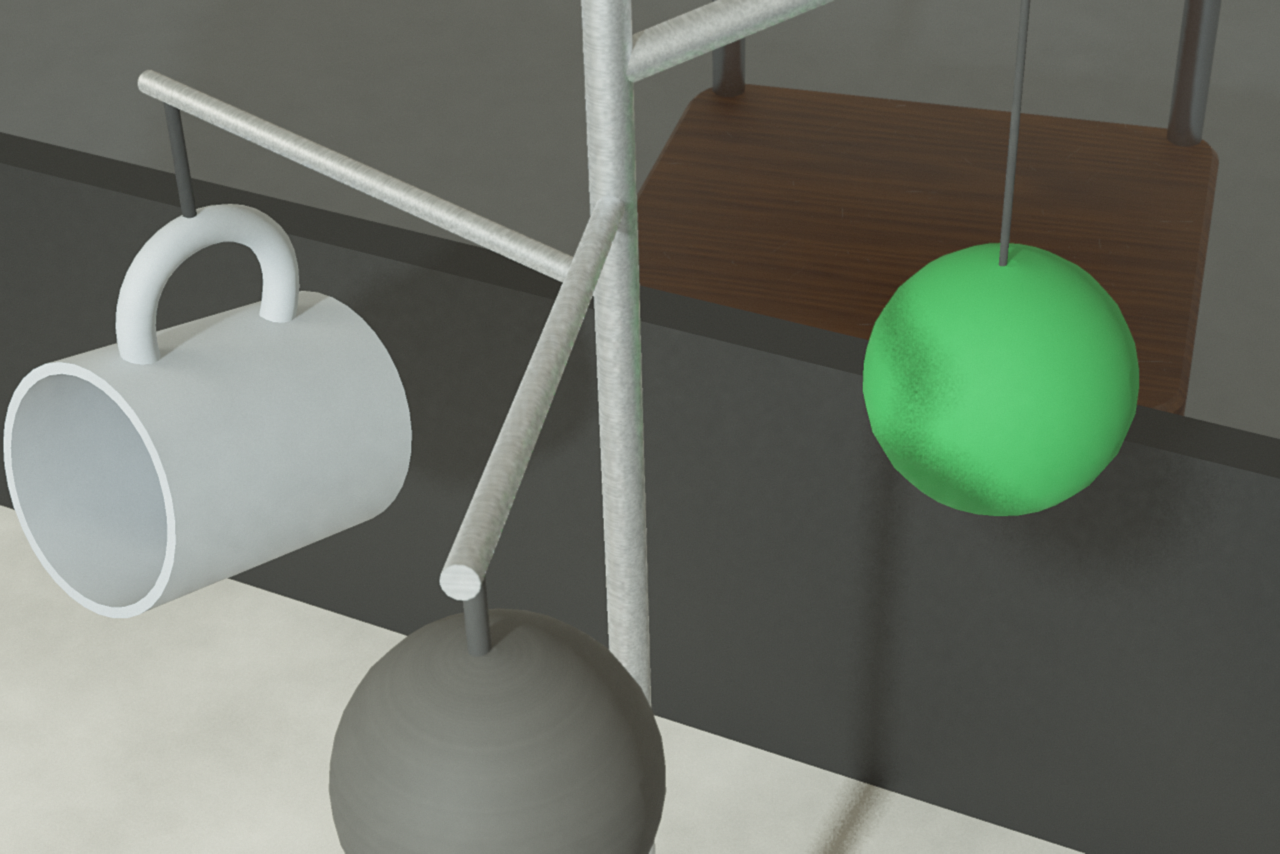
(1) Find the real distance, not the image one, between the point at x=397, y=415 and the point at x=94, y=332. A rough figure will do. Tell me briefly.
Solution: About 0.29 m.
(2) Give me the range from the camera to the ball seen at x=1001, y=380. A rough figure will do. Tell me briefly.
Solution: Depth: 0.50 m.
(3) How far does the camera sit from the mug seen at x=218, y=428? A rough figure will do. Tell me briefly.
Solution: It's about 0.56 m away.
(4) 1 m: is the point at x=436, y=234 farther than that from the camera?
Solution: Yes
